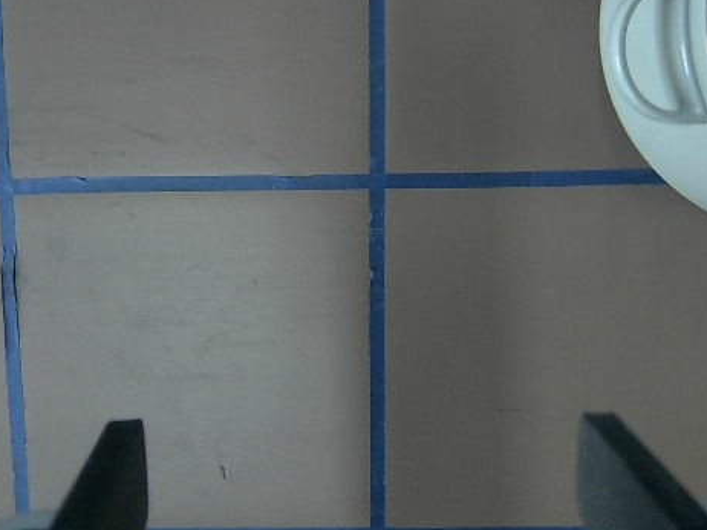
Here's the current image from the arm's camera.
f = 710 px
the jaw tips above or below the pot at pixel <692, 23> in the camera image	below
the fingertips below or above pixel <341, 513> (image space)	above
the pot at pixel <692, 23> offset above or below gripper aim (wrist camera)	0.109 meters up
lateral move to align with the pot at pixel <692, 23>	0.158 meters to the right
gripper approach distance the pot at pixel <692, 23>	0.159 meters
